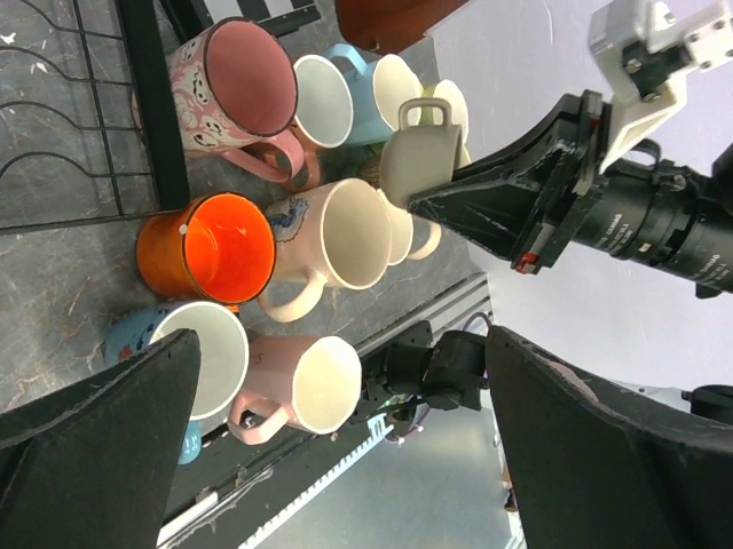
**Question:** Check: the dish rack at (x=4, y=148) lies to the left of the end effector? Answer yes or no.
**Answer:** Yes

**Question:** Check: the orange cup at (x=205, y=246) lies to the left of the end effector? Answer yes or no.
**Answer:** Yes

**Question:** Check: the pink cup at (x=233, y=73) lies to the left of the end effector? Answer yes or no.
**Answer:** Yes

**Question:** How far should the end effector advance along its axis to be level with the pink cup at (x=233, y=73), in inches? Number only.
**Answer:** 10.2

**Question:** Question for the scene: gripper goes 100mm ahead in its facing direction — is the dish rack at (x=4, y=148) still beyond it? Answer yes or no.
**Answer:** Yes

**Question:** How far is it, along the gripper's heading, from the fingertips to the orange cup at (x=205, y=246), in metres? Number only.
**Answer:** 0.217

